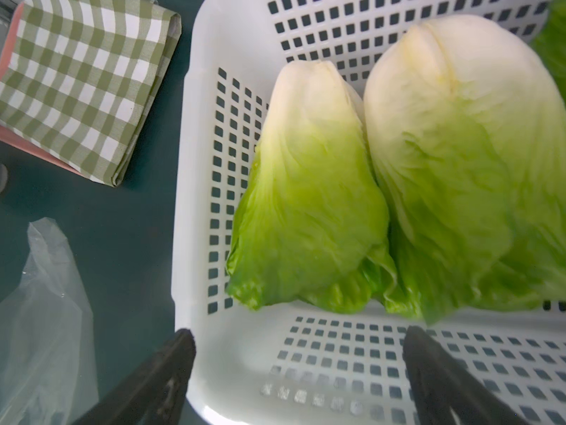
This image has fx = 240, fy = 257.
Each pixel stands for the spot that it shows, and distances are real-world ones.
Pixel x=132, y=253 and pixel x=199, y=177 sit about 21.9 centimeters from each other.
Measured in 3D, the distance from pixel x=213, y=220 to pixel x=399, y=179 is 12.3 centimeters.
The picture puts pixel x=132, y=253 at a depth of 31.8 centimeters.
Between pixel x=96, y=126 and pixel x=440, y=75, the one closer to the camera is pixel x=440, y=75.
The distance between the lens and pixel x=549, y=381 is 11.1 centimeters.
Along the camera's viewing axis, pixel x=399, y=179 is 13.0 centimeters out.
